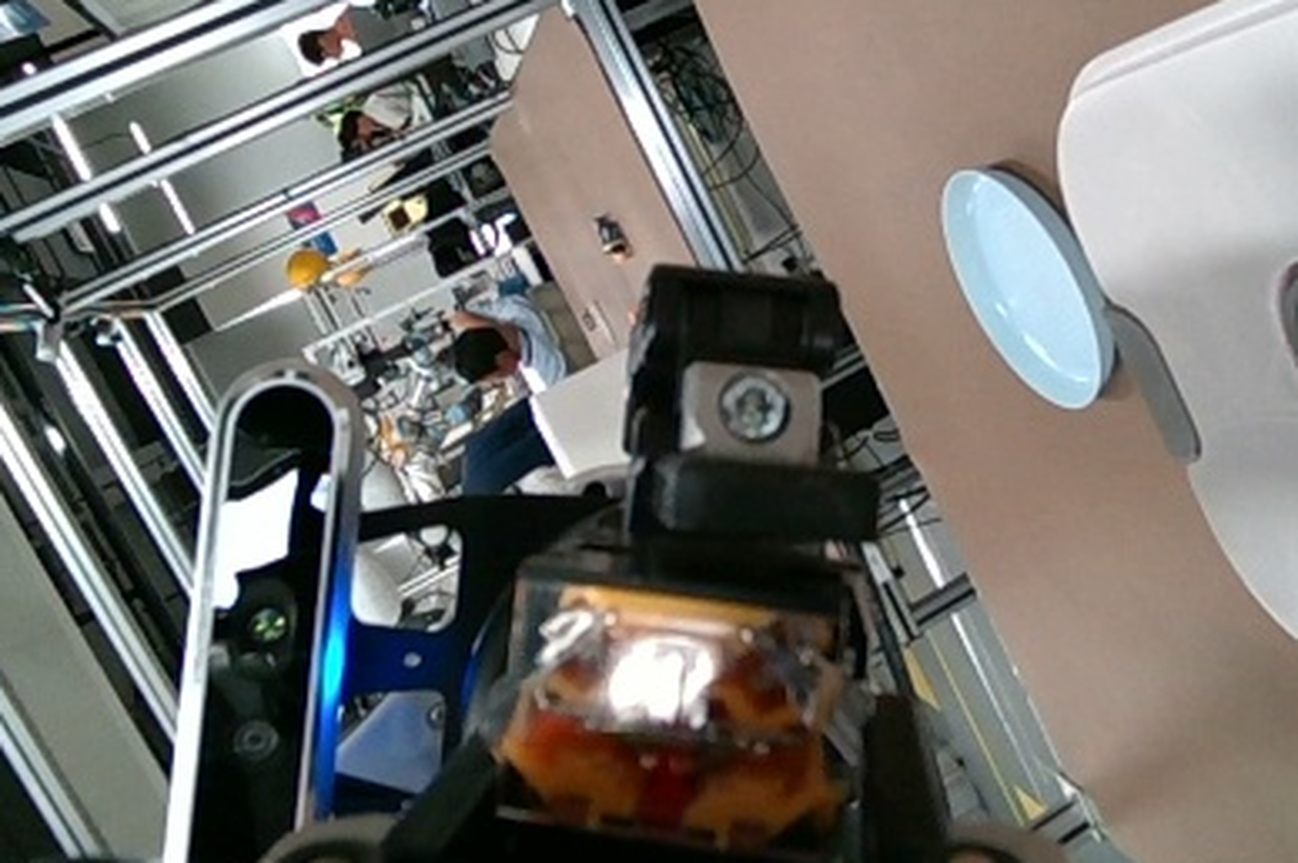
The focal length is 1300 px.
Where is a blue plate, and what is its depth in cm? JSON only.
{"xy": [1015, 255], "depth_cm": 88.7}
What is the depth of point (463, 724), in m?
0.243
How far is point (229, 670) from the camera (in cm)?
24.0
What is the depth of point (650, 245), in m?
2.375
